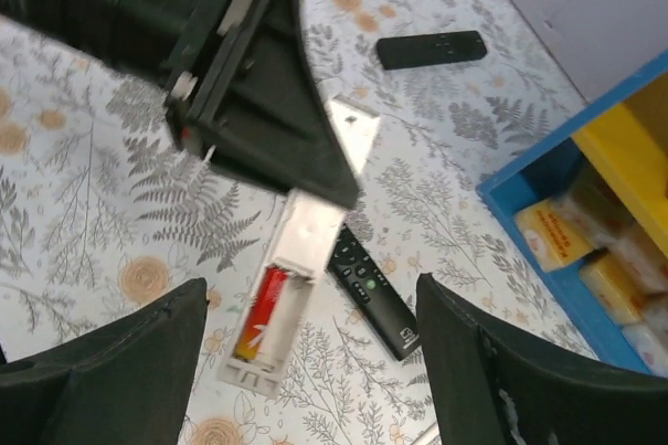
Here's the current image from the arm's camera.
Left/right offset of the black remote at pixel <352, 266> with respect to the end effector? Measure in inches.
1.4 to the right

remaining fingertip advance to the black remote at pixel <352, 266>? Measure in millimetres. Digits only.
154

